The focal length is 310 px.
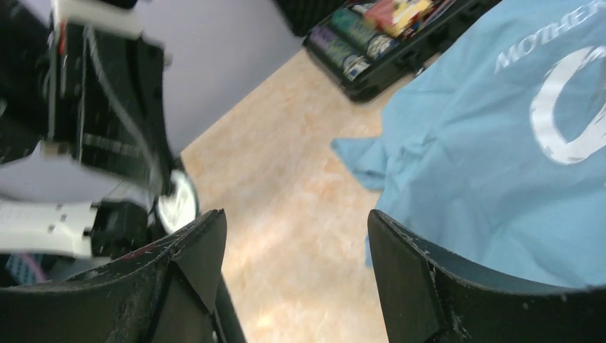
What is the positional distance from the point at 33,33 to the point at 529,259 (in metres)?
0.477

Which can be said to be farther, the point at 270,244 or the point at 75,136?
the point at 270,244

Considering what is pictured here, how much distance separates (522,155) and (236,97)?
2.040 ft

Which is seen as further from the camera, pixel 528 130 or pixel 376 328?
pixel 376 328

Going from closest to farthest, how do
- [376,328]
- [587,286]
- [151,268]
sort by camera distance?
[151,268] < [587,286] < [376,328]

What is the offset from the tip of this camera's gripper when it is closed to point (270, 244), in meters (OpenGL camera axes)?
(-0.046, -0.087, -0.324)

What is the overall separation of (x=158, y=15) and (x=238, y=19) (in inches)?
6.21

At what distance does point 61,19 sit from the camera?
0.199m

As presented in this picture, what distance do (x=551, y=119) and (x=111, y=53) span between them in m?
0.391

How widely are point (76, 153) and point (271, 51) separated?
1.924 ft

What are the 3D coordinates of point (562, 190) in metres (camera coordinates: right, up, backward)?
(0.258, -0.017, -0.304)

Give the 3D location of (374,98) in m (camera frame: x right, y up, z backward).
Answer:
(0.122, 0.128, -0.526)

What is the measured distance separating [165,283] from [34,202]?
83.9 cm

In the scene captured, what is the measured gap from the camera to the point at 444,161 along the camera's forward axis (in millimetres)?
320

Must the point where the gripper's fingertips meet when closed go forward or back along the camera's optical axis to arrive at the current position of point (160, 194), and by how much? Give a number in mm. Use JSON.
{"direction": "forward", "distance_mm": 47}

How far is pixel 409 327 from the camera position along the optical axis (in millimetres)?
92

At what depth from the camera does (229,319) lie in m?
0.442

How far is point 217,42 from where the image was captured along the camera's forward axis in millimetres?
666

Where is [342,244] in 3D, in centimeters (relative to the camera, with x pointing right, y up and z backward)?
(5.3, -9.6, -41.9)

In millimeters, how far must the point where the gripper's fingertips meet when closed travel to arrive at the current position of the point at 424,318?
79

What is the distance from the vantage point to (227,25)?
653 millimetres

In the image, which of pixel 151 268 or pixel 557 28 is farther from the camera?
pixel 557 28

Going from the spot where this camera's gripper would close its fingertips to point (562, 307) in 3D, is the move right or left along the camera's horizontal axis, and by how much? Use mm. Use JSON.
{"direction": "right", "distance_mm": 40}

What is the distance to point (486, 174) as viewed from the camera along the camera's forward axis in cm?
31.7

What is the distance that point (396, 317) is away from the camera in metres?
0.104

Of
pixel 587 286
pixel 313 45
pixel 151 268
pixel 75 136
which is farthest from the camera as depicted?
pixel 313 45

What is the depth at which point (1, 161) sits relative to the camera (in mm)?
289
